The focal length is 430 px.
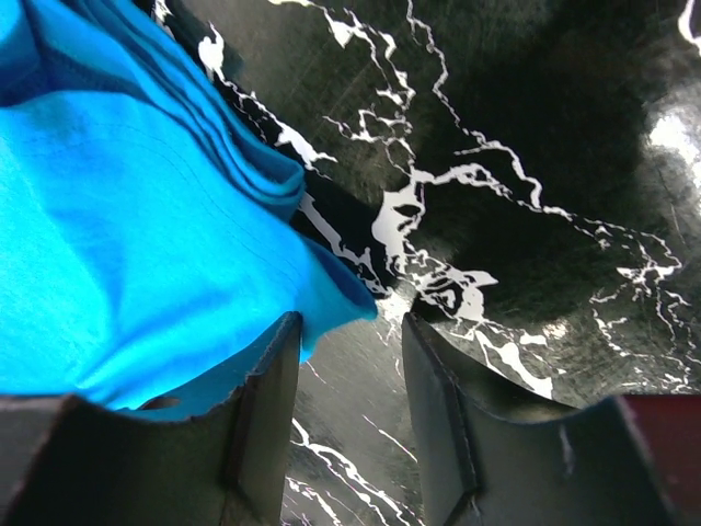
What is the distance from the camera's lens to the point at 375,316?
151mm

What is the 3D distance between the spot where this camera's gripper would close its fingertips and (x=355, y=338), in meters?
0.02

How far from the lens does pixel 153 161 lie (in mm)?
150

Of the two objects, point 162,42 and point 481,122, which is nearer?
point 481,122

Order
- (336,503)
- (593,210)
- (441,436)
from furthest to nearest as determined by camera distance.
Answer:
(336,503)
(593,210)
(441,436)

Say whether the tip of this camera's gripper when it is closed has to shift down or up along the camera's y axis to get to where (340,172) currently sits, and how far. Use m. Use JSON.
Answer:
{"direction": "up", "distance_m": 0.049}

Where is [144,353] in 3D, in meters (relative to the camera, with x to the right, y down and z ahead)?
(-0.107, 0.043, 0.216)

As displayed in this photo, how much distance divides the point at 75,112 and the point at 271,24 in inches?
2.62

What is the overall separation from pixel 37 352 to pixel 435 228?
0.33m

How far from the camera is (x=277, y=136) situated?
0.14m

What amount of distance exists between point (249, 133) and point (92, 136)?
5.2 cm

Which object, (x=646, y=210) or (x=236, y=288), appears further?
(x=236, y=288)

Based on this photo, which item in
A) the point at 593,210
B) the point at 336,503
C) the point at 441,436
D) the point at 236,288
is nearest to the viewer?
the point at 441,436

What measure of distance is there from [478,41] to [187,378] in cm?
18.6

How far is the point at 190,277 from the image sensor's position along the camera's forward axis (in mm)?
181

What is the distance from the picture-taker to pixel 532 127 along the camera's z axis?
0.10m

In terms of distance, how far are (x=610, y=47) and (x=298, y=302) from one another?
0.11 metres

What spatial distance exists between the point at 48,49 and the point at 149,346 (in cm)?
13.4

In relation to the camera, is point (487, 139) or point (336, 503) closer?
point (487, 139)

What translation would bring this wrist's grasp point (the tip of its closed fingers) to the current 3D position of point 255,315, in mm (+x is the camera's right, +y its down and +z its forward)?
(-37, -1, 17)

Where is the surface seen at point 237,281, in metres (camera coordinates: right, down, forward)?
(-0.045, 0.005, 0.163)

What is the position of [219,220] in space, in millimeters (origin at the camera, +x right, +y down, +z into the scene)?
(-47, -16, 149)

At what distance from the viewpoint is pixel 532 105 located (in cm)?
10.2

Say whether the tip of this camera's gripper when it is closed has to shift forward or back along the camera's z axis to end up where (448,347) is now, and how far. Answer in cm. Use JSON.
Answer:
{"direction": "back", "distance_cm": 4.0}

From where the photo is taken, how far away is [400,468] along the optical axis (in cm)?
20.1

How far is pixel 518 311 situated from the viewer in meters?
0.13

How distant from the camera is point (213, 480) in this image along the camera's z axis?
0.201 feet
